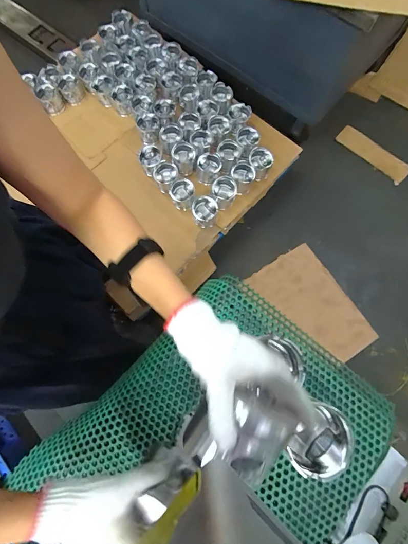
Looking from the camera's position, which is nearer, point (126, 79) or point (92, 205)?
point (92, 205)

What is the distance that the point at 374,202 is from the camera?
1.58 m

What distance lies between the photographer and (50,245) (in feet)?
1.45

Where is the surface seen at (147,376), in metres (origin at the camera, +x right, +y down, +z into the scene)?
(-0.096, 0.174, 0.517)

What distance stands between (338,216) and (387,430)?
1.34 metres

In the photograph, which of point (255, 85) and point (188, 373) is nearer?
point (188, 373)

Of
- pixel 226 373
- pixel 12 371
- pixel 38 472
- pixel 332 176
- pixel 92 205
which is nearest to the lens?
pixel 226 373

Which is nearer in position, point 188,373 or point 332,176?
point 188,373

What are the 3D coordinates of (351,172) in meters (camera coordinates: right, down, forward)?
(0.771, -0.526, 1.581)

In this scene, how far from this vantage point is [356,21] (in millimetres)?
865

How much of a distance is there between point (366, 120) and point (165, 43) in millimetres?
1083

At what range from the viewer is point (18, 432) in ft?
4.00

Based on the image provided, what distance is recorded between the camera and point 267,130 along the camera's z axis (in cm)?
123.1

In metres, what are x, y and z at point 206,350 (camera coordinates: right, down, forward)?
(0.002, 0.078, 0.308)

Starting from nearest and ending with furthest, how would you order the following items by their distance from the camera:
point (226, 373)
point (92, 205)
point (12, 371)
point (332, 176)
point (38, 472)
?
point (226, 373), point (92, 205), point (12, 371), point (38, 472), point (332, 176)

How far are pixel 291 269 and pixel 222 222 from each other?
420mm

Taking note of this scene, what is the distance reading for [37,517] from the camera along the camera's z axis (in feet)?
1.04

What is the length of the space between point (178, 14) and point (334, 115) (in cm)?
89.7

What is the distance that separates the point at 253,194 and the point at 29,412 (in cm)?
130.2

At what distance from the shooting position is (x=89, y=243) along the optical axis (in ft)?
1.14

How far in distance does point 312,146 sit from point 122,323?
1301mm

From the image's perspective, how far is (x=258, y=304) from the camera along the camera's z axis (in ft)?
1.81

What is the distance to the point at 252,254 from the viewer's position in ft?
6.31
